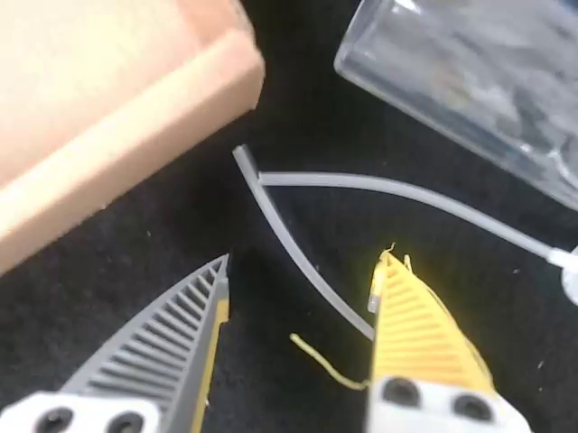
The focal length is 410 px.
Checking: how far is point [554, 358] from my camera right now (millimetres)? I'd say 151mm.
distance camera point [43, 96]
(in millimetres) Looks like 139mm.
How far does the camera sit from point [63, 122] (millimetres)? Depth: 139mm.
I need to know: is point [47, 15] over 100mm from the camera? Yes.
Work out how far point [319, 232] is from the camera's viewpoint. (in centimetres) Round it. Looks like 14cm.
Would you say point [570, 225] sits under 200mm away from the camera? Yes.
